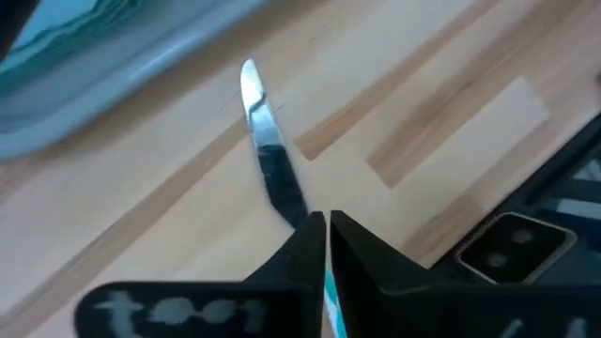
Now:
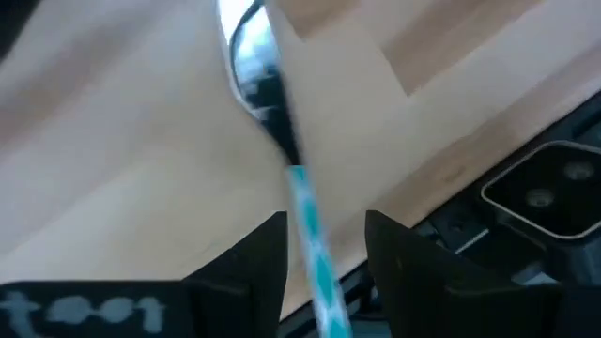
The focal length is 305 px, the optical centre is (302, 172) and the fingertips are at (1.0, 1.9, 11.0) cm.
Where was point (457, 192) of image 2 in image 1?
[440, 258]
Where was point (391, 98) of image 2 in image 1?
[377, 192]
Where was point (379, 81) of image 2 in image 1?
[367, 181]
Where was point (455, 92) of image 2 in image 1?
[426, 182]
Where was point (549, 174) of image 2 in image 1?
[502, 240]
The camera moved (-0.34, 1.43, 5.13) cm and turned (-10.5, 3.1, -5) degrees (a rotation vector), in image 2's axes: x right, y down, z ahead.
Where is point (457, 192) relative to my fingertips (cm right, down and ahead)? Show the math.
Same point in image 1: (440, 258)
Lens distortion: small
Corrected for the turn = (440, 258) rotated by (10.5, -3.1, 5) degrees = (411, 209)
Disparity in x = 411 - 457 = -46 px
Pixels from centre = 411 - 302 = 109 px
Depth = (focal length × move right - pixels from centre × move ahead) / disparity = (305 × (-0.34) - 109 × 5.13) / (-46) = (-103.7 - 559.17) / (-46) = -662.87 / (-46) = 14.4 cm
Right of the camera = (x - centre x) × depth / focal length = (457 - 302) × 14.4 / 305 = 7.3 cm
Down from the camera = (y - centre y) × depth / focal length = (192 - 172) × 14.4 / 305 = 0.9 cm
Offset = (right, down, depth) - fingertips = (7.3, 0.9, 14.4) - (1.0, 1.9, 11.0) = (6.3, -1.0, 3.4) cm
Between the fingers? no
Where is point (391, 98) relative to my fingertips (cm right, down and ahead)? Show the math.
Same point in image 1: (377, 192)
Lens distortion: small
Corrected for the turn = (377, 192) rotated by (10.5, -3.1, 5) degrees = (360, 142)
Disparity in y = 142 - 98 = 44 px
Pixels from centre = 142 - 172 = -30 px
Depth = (focal length × move down - pixels from centre × move ahead) / disparity = (305 × 1.43 - (-30) × 5.13) / 44 = (436.15 - (-153.9)) / 44 = 590.05 / 44 = 13.4 cm
Right of the camera = (x - centre x) × depth / focal length = (391 - 302) × 13.4 / 305 = 3.9 cm
Down from the camera = (y - centre y) × depth / focal length = (98 - 172) × 13.4 / 305 = -3.3 cm
Offset = (right, down, depth) - fingertips = (3.9, -3.3, 13.4) - (1.0, 1.9, 11.0) = (2.9, -5.2, 2.4) cm
Between the fingers? no
